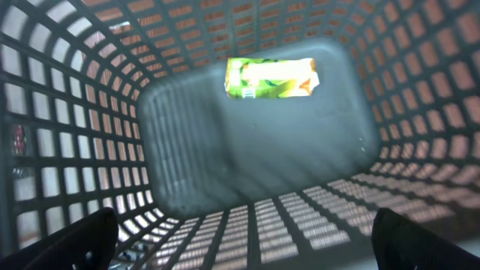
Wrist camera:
> If only the right half of the picture were kept, would the part of the basket at (95, 53) be cropped out?
yes
> If the goal is to get the basket at (95, 53) nearer the photo's vertical midline, should I tap its right or left side?
left
